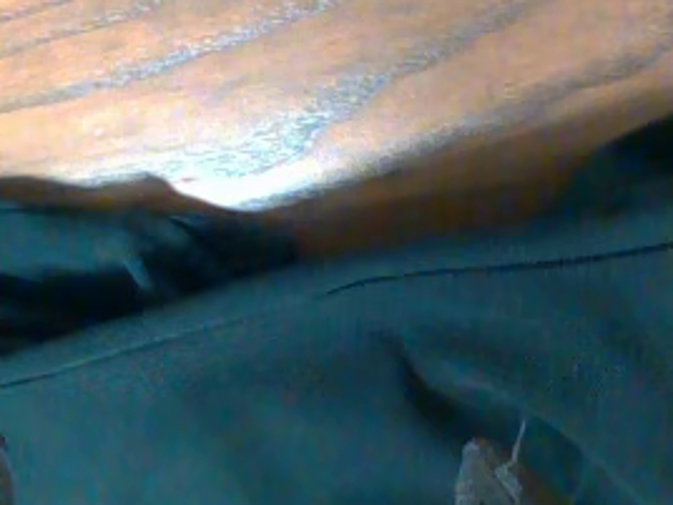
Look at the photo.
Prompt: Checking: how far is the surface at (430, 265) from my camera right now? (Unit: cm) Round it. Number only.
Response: 23

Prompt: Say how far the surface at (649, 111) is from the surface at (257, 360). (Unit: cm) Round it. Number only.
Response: 13

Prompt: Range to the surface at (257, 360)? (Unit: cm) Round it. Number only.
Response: 24

